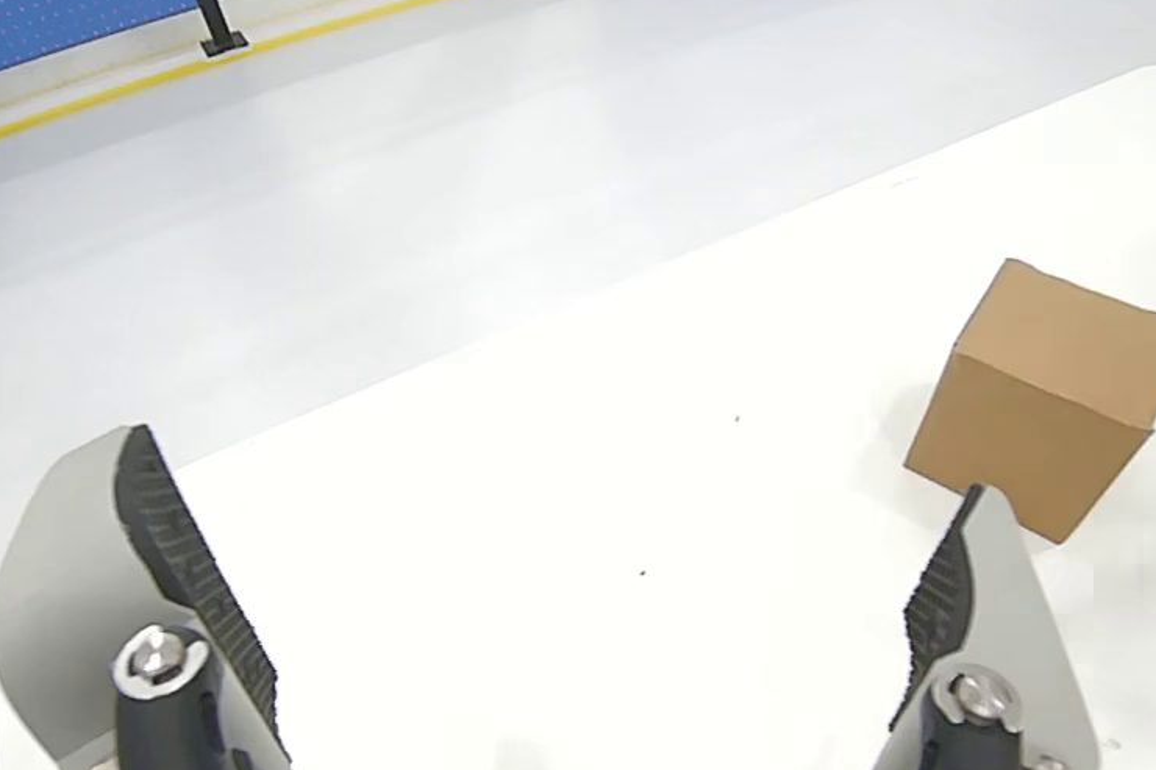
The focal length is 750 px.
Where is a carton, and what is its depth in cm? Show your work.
Pixel: (1047, 419)
Edge pixels: (947, 358), (1145, 443)
Size in pixels = √((1145 − 947)² + (443 − 358)²) = 215 px
Real size ≈ 8.3 cm
Depth = focal length × real size / size in pixels = 750 × 8.3 / 215 = 29.0 cm
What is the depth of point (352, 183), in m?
1.78
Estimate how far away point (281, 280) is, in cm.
155.7
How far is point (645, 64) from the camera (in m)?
2.07
